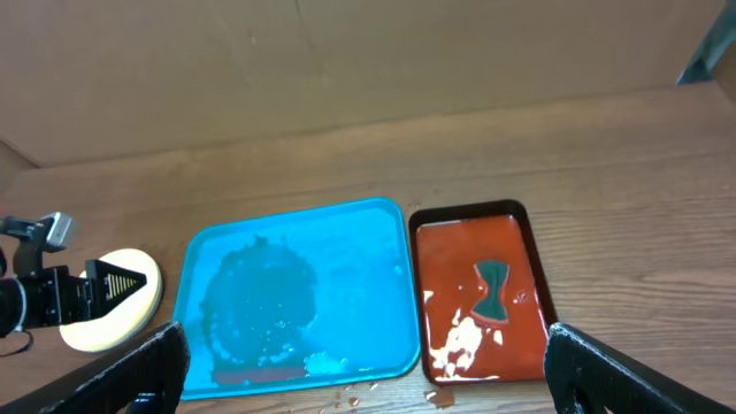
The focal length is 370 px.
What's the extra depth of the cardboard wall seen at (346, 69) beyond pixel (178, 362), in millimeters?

610 mm

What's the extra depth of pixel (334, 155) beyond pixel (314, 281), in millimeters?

150 mm

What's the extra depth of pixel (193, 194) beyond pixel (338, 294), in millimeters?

195 mm

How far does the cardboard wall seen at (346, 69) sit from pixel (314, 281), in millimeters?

394 mm

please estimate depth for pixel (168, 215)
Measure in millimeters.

790 mm

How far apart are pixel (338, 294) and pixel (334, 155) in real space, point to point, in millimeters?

305 mm

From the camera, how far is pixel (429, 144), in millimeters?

747 mm

